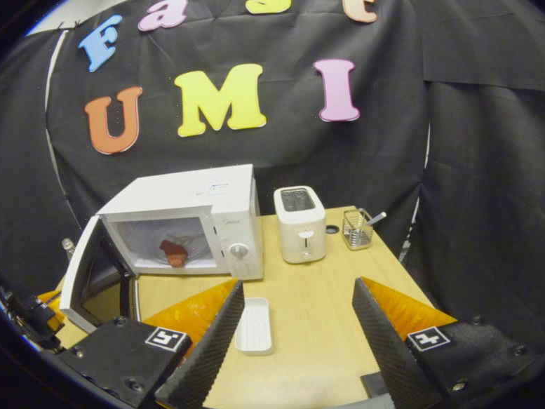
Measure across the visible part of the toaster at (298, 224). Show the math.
Physical span ≈ 12.1 cm
Edge pixels: (278, 227), (325, 221)
Span in pixels = √((325 - 278)² + (227 - 221)²) = 47 px
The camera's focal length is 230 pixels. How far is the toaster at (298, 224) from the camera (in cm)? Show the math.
Distance = focal length × physical span / span in pixels = 230 × 12.1 / 47 = 59.2 cm
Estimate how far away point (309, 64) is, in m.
0.756
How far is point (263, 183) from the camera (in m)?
0.927
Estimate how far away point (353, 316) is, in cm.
42.9
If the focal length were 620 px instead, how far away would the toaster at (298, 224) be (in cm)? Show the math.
Distance = focal length × physical span / span in pixels = 620 × 12.1 / 47 = 159.6 cm
